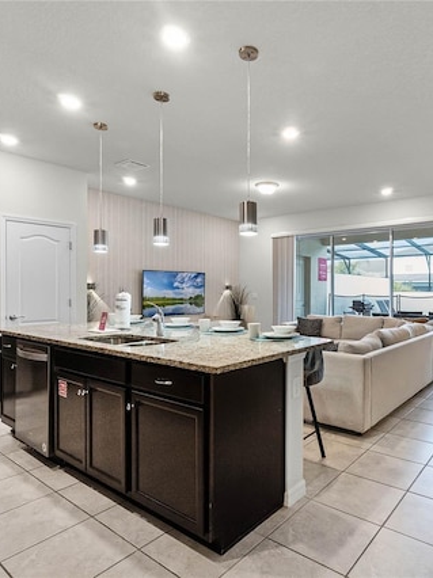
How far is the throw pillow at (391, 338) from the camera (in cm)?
401.0
